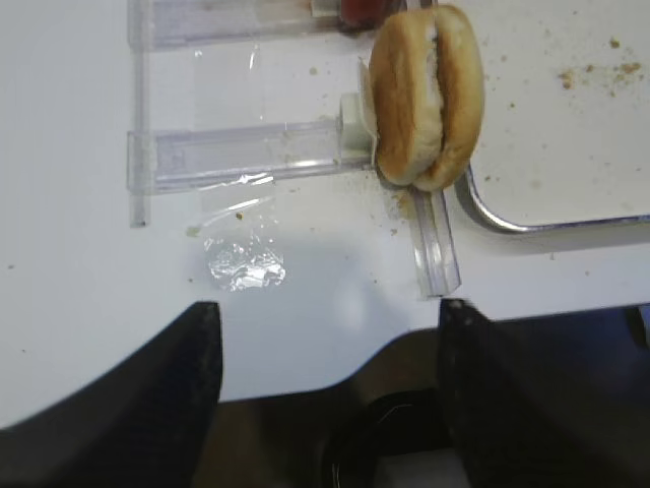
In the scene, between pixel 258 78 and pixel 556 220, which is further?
pixel 258 78

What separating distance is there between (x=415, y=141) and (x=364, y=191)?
0.242ft

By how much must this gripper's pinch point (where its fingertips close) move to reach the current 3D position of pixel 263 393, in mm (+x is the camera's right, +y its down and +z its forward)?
(-35, 66, 149)

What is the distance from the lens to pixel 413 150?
24.1cm

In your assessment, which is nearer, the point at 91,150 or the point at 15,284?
the point at 15,284

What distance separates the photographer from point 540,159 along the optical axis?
311 millimetres

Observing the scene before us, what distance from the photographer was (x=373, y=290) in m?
0.288

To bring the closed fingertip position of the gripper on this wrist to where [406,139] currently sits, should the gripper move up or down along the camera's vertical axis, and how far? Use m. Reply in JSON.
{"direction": "up", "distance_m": 0.068}

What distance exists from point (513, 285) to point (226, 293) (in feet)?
0.544

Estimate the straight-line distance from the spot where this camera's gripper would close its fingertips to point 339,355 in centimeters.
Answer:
16.3

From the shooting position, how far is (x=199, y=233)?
297 millimetres

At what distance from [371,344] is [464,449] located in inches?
7.03

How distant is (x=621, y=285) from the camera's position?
0.952ft

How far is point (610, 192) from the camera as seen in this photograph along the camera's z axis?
304mm

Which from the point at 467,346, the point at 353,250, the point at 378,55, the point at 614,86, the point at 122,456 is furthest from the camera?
the point at 614,86

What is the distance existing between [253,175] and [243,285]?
6.9cm

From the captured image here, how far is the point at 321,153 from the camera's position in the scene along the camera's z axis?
313 mm

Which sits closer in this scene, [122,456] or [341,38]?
[122,456]

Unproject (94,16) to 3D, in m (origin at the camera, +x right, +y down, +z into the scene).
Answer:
(-0.158, -0.139, 0.342)

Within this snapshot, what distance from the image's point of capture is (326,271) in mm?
291

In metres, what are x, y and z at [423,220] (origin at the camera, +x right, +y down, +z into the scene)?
(0.059, 0.000, 0.301)

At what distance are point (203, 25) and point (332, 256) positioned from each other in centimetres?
18.3

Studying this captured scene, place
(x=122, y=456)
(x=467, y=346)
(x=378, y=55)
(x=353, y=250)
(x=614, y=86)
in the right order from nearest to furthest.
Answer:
(x=122, y=456) → (x=467, y=346) → (x=378, y=55) → (x=353, y=250) → (x=614, y=86)

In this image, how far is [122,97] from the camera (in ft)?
1.061

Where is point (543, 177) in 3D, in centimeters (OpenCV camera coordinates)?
(13.4, -2.6, 30.7)

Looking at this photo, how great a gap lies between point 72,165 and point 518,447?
305 mm

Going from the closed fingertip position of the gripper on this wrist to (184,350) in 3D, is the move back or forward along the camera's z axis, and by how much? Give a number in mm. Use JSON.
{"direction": "back", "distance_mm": 28}
